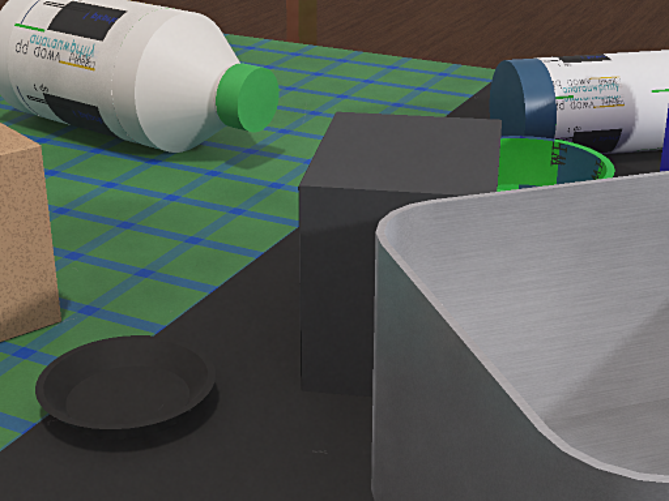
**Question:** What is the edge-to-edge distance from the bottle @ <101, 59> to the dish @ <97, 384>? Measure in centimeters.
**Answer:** 16.6

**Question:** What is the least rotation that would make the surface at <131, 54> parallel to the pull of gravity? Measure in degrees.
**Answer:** 35

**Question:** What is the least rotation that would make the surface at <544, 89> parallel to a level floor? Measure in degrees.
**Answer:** 50

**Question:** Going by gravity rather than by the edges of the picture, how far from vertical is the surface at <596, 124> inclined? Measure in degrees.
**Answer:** 3

